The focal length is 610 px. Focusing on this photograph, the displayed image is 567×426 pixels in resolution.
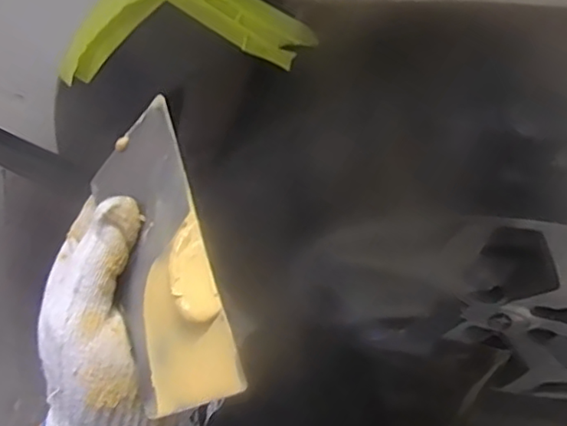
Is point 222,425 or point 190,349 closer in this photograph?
point 190,349

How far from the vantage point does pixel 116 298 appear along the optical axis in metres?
0.311

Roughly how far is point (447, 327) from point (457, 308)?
57 mm

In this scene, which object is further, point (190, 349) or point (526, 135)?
point (526, 135)

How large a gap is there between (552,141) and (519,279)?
0.777 ft

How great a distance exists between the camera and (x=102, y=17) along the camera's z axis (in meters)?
0.348

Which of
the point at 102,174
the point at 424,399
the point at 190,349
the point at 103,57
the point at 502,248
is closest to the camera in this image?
the point at 190,349

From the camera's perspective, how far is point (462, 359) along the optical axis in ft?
2.518

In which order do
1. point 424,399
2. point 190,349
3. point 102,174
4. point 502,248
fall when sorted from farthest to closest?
1. point 424,399
2. point 502,248
3. point 102,174
4. point 190,349

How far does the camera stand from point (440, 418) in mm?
862

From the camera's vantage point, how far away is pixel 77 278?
29.1 cm

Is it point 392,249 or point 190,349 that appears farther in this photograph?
point 392,249

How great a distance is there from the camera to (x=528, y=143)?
408 mm

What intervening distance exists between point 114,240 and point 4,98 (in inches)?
50.28

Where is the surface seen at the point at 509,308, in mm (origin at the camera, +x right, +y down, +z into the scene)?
(233, 99, 652)

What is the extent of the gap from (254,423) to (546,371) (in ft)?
1.177

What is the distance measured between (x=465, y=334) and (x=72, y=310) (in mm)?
557

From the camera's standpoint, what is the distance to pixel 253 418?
0.667 m

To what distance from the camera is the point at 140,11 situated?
33.5 centimetres

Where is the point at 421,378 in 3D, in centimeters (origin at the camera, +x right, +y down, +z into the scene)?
(17.7, 21.2, 79.9)

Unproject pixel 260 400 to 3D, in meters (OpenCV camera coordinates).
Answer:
(-0.026, 0.209, 0.684)

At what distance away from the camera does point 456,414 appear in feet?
2.799
